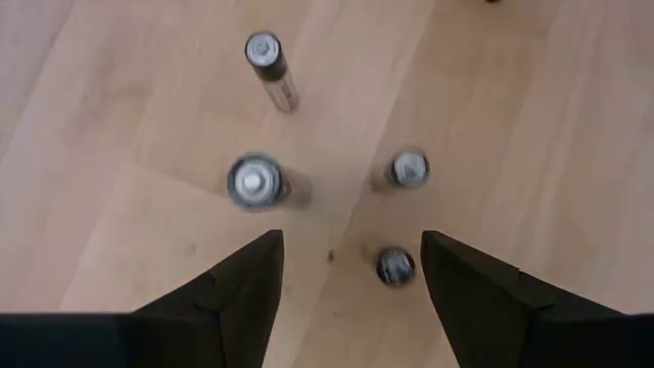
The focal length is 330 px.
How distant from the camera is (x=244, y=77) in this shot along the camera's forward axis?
13.2 centimetres

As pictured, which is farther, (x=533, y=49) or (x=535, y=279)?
(x=533, y=49)

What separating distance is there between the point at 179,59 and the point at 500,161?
0.438 feet

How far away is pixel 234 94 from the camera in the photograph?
0.433ft

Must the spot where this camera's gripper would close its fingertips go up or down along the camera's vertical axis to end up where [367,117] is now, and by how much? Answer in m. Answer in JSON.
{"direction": "up", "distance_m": 0.047}

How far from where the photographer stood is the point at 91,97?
0.440ft

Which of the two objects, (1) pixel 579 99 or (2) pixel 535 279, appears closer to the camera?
(2) pixel 535 279

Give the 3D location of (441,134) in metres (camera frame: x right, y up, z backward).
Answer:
(0.043, 0.021, -0.128)

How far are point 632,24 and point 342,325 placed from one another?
16.1cm

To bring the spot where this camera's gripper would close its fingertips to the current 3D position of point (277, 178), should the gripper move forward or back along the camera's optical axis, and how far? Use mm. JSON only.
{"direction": "back", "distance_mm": 28}

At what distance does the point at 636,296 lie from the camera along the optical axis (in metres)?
0.121

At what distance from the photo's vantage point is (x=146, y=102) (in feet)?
0.436

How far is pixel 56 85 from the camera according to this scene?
0.443ft

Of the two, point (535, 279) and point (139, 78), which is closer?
point (535, 279)

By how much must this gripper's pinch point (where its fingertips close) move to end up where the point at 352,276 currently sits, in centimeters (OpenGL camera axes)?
(-0.2, -1.4, -1.6)

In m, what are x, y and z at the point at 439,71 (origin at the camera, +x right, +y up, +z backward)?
(0.043, 0.046, -0.129)

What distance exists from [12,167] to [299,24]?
0.428 ft

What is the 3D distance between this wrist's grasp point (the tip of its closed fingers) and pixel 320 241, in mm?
22

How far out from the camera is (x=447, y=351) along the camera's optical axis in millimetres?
122

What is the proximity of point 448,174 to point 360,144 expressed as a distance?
0.035 metres

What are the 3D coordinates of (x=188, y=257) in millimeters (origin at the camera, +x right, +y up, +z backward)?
(-55, -27, -128)

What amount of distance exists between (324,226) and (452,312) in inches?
2.20

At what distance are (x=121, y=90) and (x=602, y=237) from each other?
0.197m

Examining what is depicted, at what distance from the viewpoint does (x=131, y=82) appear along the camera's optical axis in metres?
0.134

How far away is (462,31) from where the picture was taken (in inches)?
5.12
